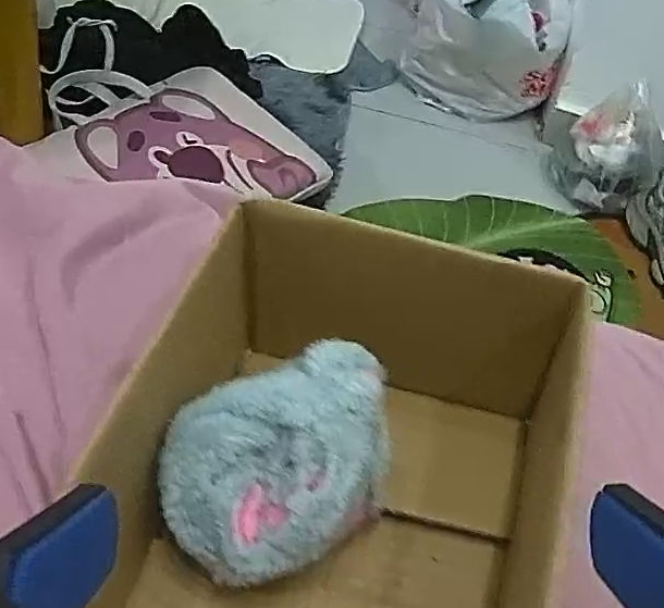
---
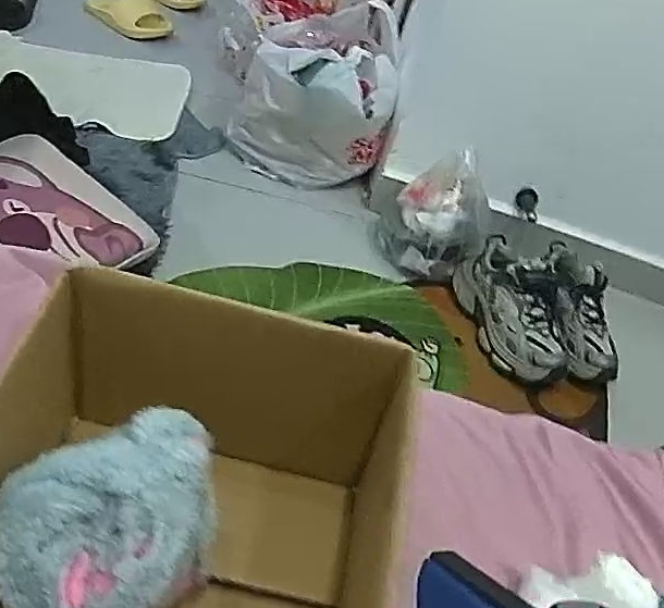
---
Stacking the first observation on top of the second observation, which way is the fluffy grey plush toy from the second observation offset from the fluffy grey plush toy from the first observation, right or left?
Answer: Left.
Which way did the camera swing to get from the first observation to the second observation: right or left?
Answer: Right.
